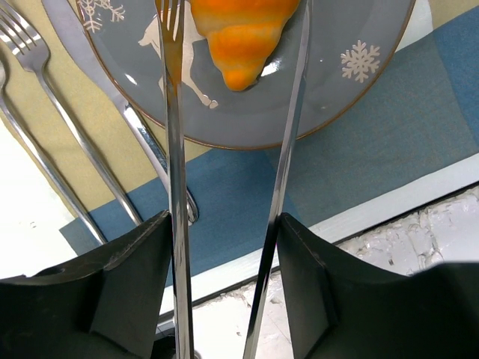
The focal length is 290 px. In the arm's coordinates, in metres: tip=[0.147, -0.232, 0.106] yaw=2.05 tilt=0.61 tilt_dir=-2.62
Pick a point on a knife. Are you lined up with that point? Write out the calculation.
Knife: at (127, 112)
Spot straight below the gripper: (233, 174)
Offset right in the image ≈ -0.083 m
Offset up in the image ≈ 0.049 m
Image right, in the arm's axes = (cos(yaw), sin(yaw)) = (cos(2.05), sin(2.05)) = (-0.461, 0.887)
Image up, in the arm's axes = (-sin(yaw), cos(yaw)) = (-0.887, -0.461)
Move = offset right × image right + offset up × image up = -0.083 × (-0.461, 0.887) + 0.049 × (-0.887, -0.461) = (-0.005, -0.096) m
Target = tip + move = (0.147, -0.232) + (-0.005, -0.096) = (0.142, -0.328) m
Distance to move = √((-0.005)² + (-0.096)²) = 0.096 m
Lined up (within 0.02 m)? 0.096 ≥ 0.02, so no
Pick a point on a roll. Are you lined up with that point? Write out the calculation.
Roll: at (243, 37)
Spot straight below the gripper: (233, 174)
Offset right in the image ≈ 0.008 m
Offset up in the image ≈ 0.093 m
Image right, in the arm's axes = (cos(yaw), sin(yaw)) = (cos(2.05), sin(2.05)) = (-0.461, 0.887)
Image up, in the arm's axes = (-sin(yaw), cos(yaw)) = (-0.887, -0.461)
Move = offset right × image right + offset up × image up = 0.008 × (-0.461, 0.887) + 0.093 × (-0.887, -0.461) = (-0.086, -0.036) m
Target = tip + move = (0.147, -0.232) + (-0.086, -0.036) = (0.061, -0.268) m
Distance to move = √((-0.086)² + (-0.036)²) = 0.093 m
Lined up (within 0.02 m)? 0.093 ≥ 0.02, so no
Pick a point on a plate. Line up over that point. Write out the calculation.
Plate: at (337, 90)
Spot straight below the gripper: (233, 174)
Offset right in the image ≈ 0.072 m
Offset up in the image ≈ 0.064 m
Image right, in the arm's axes = (cos(yaw), sin(yaw)) = (cos(2.05), sin(2.05)) = (-0.461, 0.887)
Image up, in the arm's axes = (-sin(yaw), cos(yaw)) = (-0.887, -0.461)
Move = offset right × image right + offset up × image up = 0.072 × (-0.461, 0.887) + 0.064 × (-0.887, -0.461) = (-0.090, 0.034) m
Target = tip + move = (0.147, -0.232) + (-0.090, 0.034) = (0.057, -0.198) m
Distance to move = √((-0.090)² + 0.034²) = 0.096 m
Lined up to begin with (within 0.02 m)? 0.096 ≥ 0.02, so no
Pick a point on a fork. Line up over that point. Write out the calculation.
Fork: at (72, 125)
Spot straight below the gripper: (233, 174)
Offset right in the image ≈ -0.130 m
Offset up in the image ≈ 0.039 m
Image right, in the arm's axes = (cos(yaw), sin(yaw)) = (cos(2.05), sin(2.05)) = (-0.461, 0.887)
Image up, in the arm's axes = (-sin(yaw), cos(yaw)) = (-0.887, -0.461)
Move = offset right × image right + offset up × image up = -0.130 × (-0.461, 0.887) + 0.039 × (-0.887, -0.461) = (0.025, -0.133) m
Target = tip + move = (0.147, -0.232) + (0.025, -0.133) = (0.172, -0.365) m
Distance to move = √(0.025² + (-0.133)²) = 0.135 m
Lined up to begin with (within 0.02 m)? 0.135 ≥ 0.02, so no
